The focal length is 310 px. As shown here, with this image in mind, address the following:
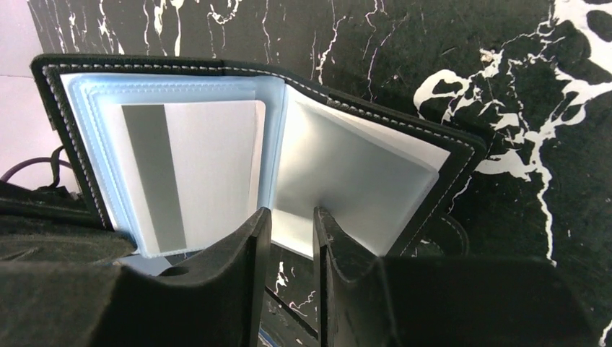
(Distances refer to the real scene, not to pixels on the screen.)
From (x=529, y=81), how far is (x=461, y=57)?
2.4 centimetres

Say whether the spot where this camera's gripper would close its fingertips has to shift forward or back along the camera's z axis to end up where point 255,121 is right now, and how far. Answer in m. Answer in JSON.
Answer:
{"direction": "back", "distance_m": 0.020}

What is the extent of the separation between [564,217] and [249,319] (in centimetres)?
11.7

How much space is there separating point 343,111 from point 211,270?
0.073 metres

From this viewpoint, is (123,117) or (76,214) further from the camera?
(76,214)

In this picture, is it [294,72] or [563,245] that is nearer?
[563,245]

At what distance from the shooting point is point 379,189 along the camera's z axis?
125mm

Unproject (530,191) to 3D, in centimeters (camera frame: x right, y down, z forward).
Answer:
(8.4, 0.6, 11.6)

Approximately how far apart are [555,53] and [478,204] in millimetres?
61

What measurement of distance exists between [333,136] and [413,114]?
0.126ft

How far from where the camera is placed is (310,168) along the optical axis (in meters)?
0.138

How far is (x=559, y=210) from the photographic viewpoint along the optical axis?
0.368 ft

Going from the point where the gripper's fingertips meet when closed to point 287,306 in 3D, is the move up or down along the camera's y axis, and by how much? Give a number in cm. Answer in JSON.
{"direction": "down", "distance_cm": 9.5}

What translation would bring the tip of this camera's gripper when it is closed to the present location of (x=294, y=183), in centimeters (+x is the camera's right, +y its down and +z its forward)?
(0.2, -1.5, -0.2)

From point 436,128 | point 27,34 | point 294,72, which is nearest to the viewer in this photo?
point 436,128

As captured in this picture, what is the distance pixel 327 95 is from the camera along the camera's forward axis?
0.117 metres

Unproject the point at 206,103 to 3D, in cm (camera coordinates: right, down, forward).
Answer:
(-3.8, -2.8, 11.8)

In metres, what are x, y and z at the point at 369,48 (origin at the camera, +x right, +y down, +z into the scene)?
(0.028, -0.056, 0.136)

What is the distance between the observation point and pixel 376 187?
4.93 inches

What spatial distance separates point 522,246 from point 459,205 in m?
0.028

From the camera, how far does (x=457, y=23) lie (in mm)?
112

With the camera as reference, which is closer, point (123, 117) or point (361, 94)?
point (123, 117)

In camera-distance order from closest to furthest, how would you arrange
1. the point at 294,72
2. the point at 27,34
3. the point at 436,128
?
the point at 436,128 < the point at 294,72 < the point at 27,34

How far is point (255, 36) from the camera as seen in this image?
0.177m

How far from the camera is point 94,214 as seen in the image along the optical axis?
0.437ft

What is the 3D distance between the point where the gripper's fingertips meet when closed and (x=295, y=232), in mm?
20

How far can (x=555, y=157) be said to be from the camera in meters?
0.107
